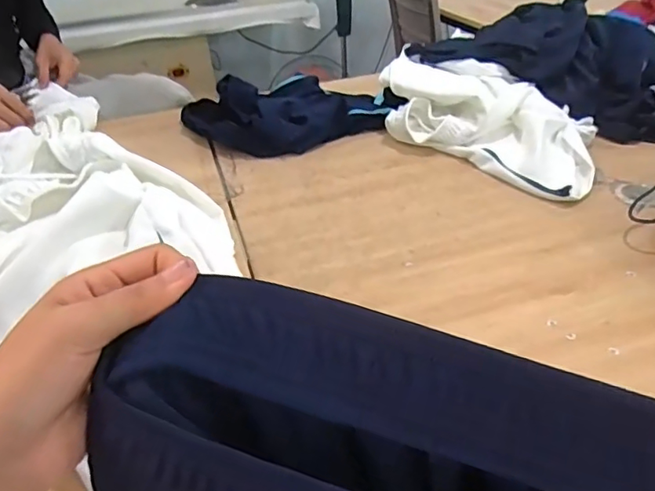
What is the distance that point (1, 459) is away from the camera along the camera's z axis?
0.711ft

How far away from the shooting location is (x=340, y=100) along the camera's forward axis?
1.08 meters

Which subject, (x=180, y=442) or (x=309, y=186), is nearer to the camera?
(x=180, y=442)

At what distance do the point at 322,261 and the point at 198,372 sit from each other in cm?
54.2

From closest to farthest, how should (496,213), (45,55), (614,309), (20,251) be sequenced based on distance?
(20,251), (614,309), (496,213), (45,55)

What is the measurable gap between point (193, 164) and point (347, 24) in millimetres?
1575

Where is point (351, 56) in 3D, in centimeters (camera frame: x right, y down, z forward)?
(10.8, -84.0, 244.4)

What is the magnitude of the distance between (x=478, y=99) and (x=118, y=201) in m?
0.64

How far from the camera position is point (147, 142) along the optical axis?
1.08 meters

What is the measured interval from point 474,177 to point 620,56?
1.344 ft

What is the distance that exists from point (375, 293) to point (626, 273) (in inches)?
12.64

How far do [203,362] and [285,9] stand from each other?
189.3 centimetres

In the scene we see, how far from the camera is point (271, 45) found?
107.81 inches

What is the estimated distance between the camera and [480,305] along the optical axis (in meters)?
0.67

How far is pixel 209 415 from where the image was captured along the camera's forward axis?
0.22m

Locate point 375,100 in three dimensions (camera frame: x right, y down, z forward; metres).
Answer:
(0.100, -0.303, 1.155)

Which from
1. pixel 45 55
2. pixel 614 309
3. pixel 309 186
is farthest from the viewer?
pixel 45 55

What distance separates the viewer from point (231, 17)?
186.6cm

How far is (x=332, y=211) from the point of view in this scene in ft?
2.82

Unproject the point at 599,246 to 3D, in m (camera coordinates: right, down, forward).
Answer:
(0.369, 0.002, 0.747)

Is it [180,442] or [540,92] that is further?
[540,92]

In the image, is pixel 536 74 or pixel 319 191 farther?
pixel 536 74

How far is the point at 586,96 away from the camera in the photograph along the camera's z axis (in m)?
1.01
